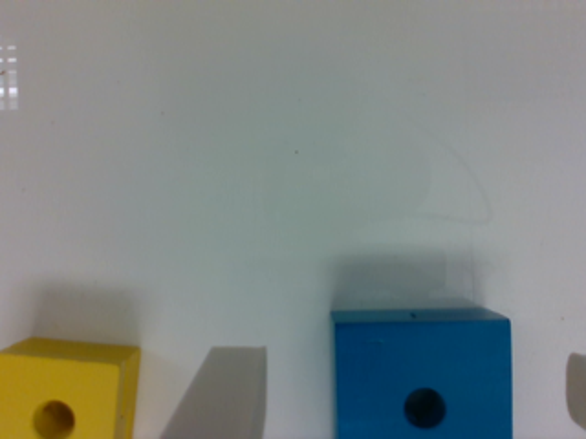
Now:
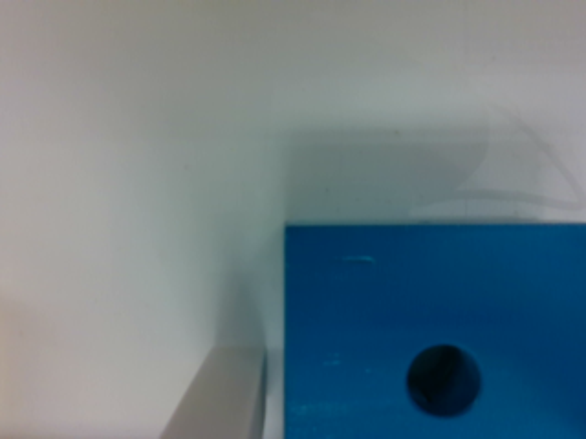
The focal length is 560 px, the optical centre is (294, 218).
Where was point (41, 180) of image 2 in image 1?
[185, 292]
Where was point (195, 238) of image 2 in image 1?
[275, 324]
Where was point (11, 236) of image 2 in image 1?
[168, 326]
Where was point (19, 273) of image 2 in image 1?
[173, 347]
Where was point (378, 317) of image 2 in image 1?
[387, 373]
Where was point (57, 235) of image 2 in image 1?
[195, 324]
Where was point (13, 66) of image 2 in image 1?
[169, 226]
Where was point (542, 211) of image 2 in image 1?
[484, 302]
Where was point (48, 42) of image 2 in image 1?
[189, 212]
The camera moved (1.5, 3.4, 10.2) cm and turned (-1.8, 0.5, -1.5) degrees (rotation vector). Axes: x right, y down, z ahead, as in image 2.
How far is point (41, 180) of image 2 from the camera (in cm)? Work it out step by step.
Same point in image 1: (185, 292)
Lens distortion: small
With the camera's turn undone = (185, 292) rotated by (1.8, -0.5, 1.5) degrees = (179, 271)
Parallax in x = 179 - 41 = 138 px
Pixels from centre = 179 - 294 = -115 px
Depth = (focal length * move right - pixels from centre * move ahead) / parallax = (560 * 1.5 - (-115) * 10.2) / 138 = (840 - (-1173)) / 138 = 2013 / 138 = 14.6 cm
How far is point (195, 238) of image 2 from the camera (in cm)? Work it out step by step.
Same point in image 1: (275, 324)
Lens distortion: small
With the camera's turn undone = (275, 324) rotated by (1.8, -0.5, 1.5) degrees = (268, 305)
Parallax in x = 268 - 195 = 73 px
Pixels from centre = 268 - 294 = -26 px
Depth = (focal length * move right - pixels from centre * move ahead) / parallax = (560 * 1.5 - (-26) * 10.2) / 73 = (840 - (-265.2)) / 73 = 1105.2 / 73 = 15.1 cm
